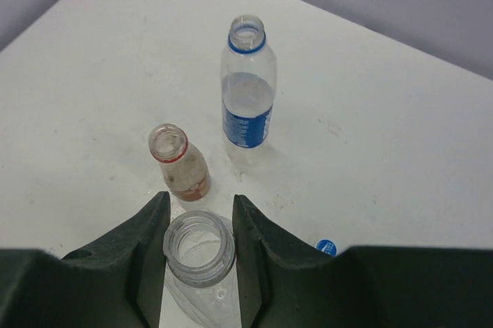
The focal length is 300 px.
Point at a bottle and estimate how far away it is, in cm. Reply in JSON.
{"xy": [248, 57], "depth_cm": 24.5}
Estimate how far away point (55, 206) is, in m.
0.438
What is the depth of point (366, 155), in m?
0.423
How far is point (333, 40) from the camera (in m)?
0.505
